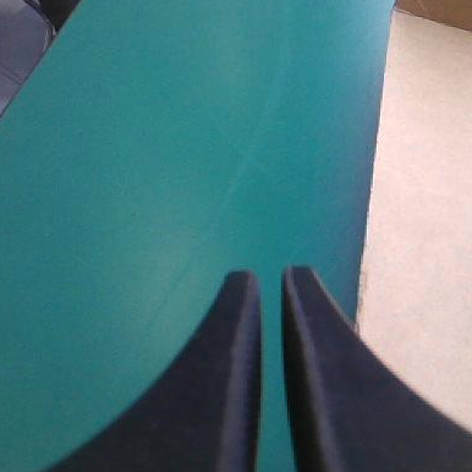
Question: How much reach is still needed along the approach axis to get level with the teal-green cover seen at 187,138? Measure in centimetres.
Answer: 25.2 centimetres

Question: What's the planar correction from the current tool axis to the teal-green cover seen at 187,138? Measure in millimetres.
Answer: left by 46 millimetres / down by 51 millimetres

